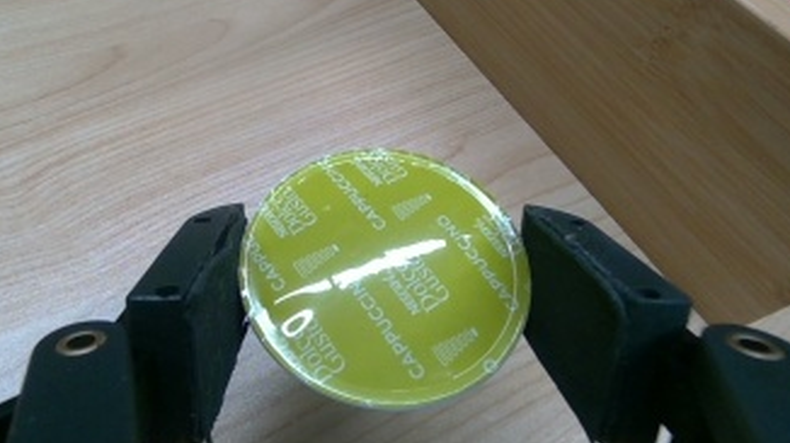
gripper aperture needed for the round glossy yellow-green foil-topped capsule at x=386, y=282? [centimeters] Roughly 4.6 cm.
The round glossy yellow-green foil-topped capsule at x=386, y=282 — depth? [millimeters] Roughly 81 mm.
